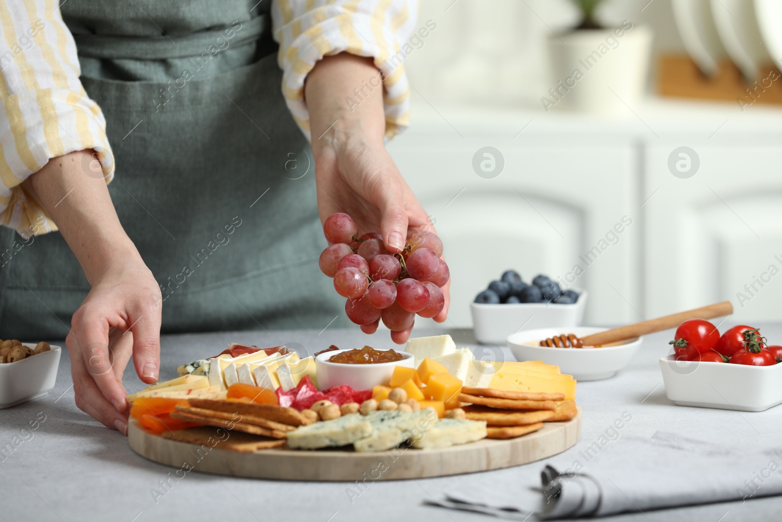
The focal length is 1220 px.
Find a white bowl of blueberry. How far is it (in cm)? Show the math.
Location: (523, 306)
Edges: (473, 314), (586, 298)
Size in pixels = √((586 - 473)² + (314 - 298)²) = 114 px
Actual size ≈ 10.1 cm
Distance = focal length × actual size / size in pixels = 1220 × 10.1 / 114 = 108.1 cm
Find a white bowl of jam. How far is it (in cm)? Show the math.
Location: (359, 367)
Edges: (316, 371), (414, 361)
Size in pixels = √((414 - 316)² + (371 - 361)²) = 99 px
Actual size ≈ 6.7 cm
Distance = focal length × actual size / size in pixels = 1220 × 6.7 / 99 = 82.6 cm
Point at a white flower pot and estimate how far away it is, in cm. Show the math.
Location: (599, 69)
Edges: (540, 99), (651, 47)
Size in pixels = √((651 - 540)² + (99 - 47)²) = 123 px
Actual size ≈ 16.5 cm
Distance = focal length × actual size / size in pixels = 1220 × 16.5 / 123 = 163.7 cm
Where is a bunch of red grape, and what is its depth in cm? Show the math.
Location: (384, 274)
Edges: (326, 249), (444, 302)
Size in pixels = √((444 - 326)² + (302 - 249)²) = 129 px
Actual size ≈ 9.1 cm
Distance = focal length × actual size / size in pixels = 1220 × 9.1 / 129 = 86.1 cm
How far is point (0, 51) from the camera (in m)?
0.912
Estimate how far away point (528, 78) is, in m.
1.789
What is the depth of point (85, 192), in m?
0.892
